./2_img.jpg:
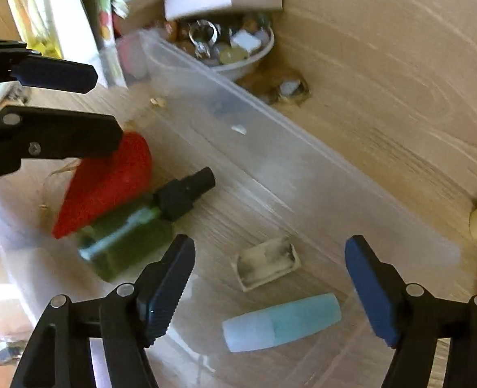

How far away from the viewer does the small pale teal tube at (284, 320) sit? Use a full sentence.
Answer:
From the viewpoint of this photo, the small pale teal tube at (284, 320) is 13.3cm away.
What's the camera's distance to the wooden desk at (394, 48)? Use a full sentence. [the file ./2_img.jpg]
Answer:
The wooden desk at (394, 48) lies at roughly 15.4cm from the camera.
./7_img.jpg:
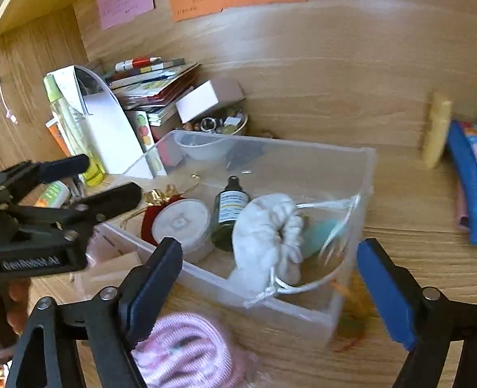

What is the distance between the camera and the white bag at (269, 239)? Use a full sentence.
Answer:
The camera sees the white bag at (269, 239) at a depth of 15.5cm.
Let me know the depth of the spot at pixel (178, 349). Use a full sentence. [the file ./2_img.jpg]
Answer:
The camera is separated from the spot at pixel (178, 349) by 13.8cm.
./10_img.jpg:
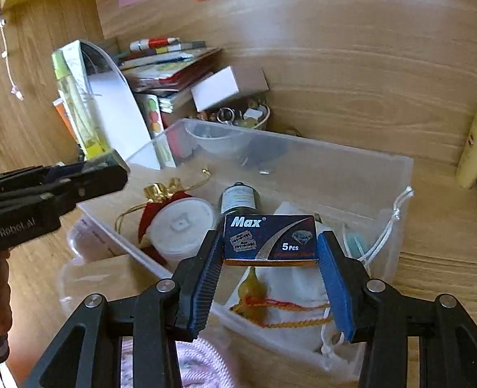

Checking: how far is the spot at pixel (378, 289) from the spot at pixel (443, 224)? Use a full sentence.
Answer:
The distance separating the spot at pixel (378, 289) and the spot at pixel (443, 224) is roughly 20.1cm.
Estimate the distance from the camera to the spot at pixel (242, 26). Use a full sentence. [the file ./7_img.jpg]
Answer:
From the lens, the spot at pixel (242, 26) is about 28.9cm away.
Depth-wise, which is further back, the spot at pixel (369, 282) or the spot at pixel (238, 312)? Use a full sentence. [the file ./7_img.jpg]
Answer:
Comparing how far the spot at pixel (369, 282) and the spot at pixel (238, 312) are from the camera, the farther is the spot at pixel (238, 312).
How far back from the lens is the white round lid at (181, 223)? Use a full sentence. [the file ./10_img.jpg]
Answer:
In camera coordinates, the white round lid at (181, 223) has a depth of 21.9cm.
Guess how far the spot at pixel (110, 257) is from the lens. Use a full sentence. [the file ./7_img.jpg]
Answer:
Measured from the camera, the spot at pixel (110, 257) is 22.8cm away.
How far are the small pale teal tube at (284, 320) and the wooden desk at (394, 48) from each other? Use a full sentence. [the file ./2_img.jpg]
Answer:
The Euclidean distance from the small pale teal tube at (284, 320) to the wooden desk at (394, 48) measures 22.3cm.
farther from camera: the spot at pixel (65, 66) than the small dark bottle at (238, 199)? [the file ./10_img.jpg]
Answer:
yes
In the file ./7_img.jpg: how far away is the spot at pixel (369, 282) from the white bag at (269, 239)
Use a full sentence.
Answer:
In the real scene, the white bag at (269, 239) and the spot at pixel (369, 282) are separated by 7.5cm, point to point.
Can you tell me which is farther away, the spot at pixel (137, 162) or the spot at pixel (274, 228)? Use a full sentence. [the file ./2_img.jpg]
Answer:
Of the spot at pixel (137, 162) and the spot at pixel (274, 228), the one sitting further away is the spot at pixel (274, 228).
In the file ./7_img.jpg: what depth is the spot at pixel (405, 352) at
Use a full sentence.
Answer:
The distance between the lens and the spot at pixel (405, 352) is 13.6cm.
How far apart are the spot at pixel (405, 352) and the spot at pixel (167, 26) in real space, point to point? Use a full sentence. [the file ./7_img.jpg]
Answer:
The direct distance between the spot at pixel (405, 352) and the spot at pixel (167, 26) works out to 49.8cm.
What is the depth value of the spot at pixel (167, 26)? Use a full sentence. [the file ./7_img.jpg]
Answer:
The photo places the spot at pixel (167, 26) at a depth of 32.5cm.
